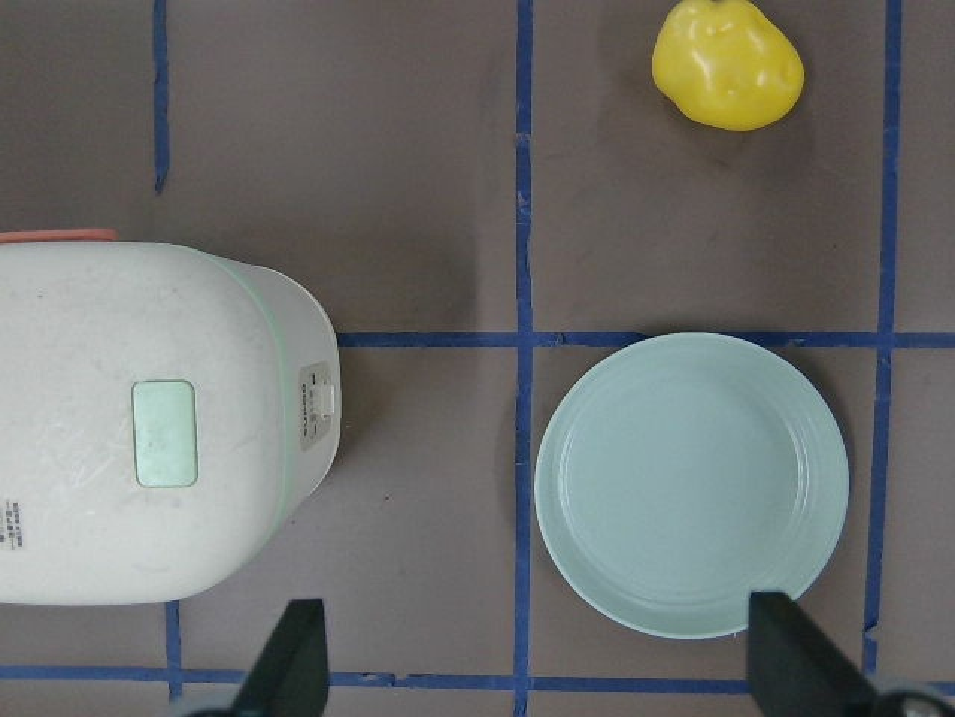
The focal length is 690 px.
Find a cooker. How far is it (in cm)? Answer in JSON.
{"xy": [136, 433], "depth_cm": 29.0}
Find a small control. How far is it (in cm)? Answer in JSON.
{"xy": [317, 408], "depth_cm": 37.9}
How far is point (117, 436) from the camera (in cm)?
29.0
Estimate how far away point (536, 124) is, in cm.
45.6
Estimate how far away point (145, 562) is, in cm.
29.8
